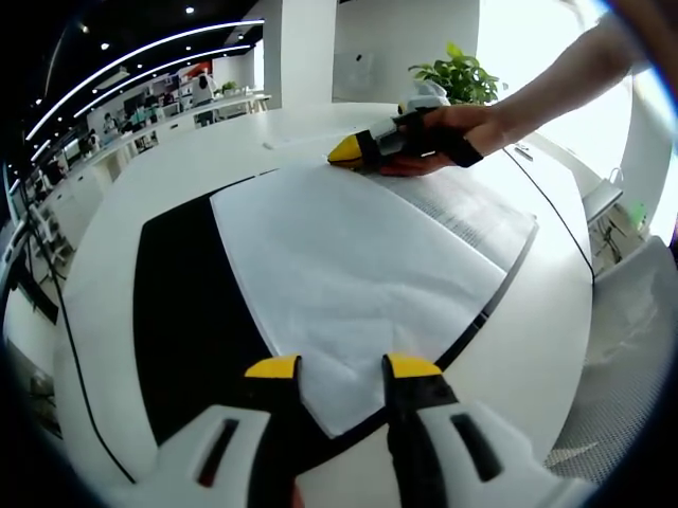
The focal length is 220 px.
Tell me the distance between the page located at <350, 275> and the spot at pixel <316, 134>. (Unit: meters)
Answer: Approximately 0.416 m.
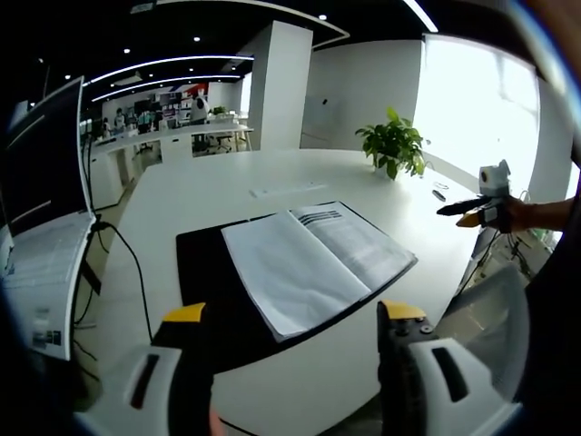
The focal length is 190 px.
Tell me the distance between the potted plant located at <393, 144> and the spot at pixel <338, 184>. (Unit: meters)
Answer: Approximately 0.385 m.
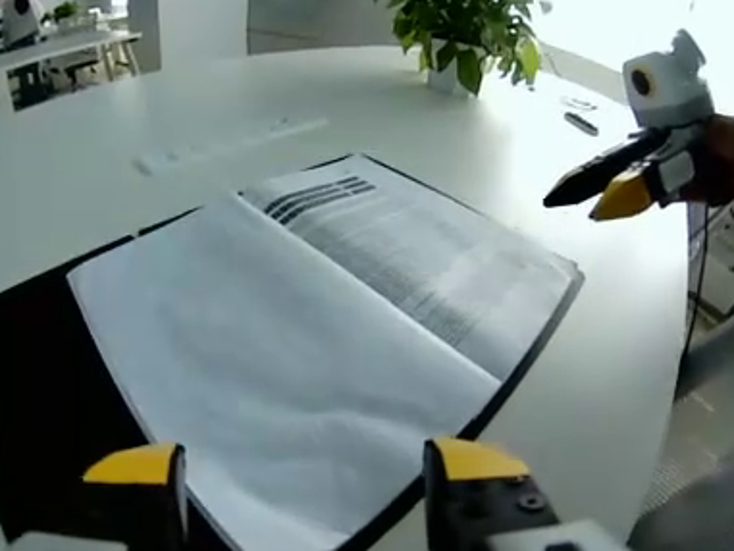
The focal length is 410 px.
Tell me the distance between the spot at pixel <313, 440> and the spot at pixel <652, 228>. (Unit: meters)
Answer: Approximately 0.563 m.
